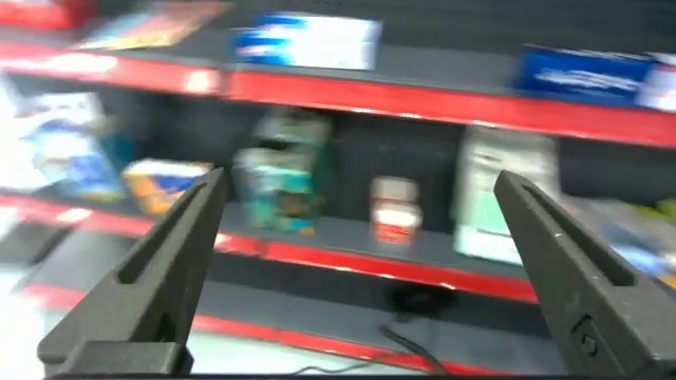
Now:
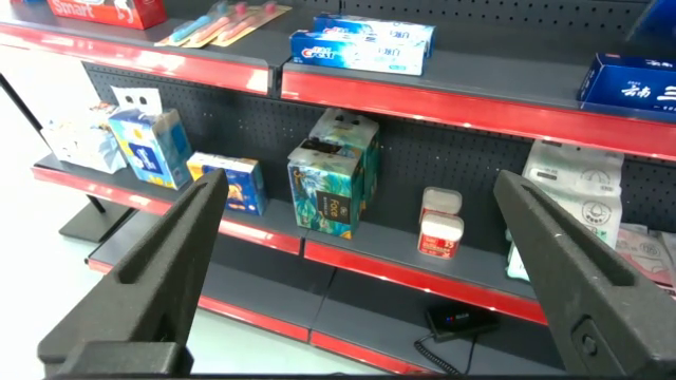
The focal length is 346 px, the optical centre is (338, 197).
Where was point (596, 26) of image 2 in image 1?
[520, 18]
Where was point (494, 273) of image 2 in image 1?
[448, 253]
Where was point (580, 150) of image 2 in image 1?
[517, 133]
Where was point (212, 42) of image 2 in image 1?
[152, 43]
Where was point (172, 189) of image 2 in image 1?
[120, 198]
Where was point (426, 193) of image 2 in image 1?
[378, 183]
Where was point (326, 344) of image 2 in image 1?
[294, 340]
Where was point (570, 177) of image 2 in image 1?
[509, 158]
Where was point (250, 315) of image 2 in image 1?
[214, 321]
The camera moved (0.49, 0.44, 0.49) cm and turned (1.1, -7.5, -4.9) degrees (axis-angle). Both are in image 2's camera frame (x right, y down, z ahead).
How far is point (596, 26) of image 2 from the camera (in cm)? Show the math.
In image 1: (520, 18)
Lens distortion: small
Corrected for the turn = (520, 18) rotated by (-1.1, 7.5, 4.9) degrees = (596, 31)
Parallax in y = 31 − 26 = 5 px, too small to triangulate
Estimated depth ≈ 58.6 cm
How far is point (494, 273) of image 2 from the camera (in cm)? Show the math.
In image 1: (448, 253)
Lens distortion: small
Corrected for the turn = (448, 253) rotated by (-1.1, 7.5, 4.9) degrees = (495, 275)
Parallax in y = 275 − 273 = 2 px, too small to triangulate
Estimated depth ≈ 70.1 cm
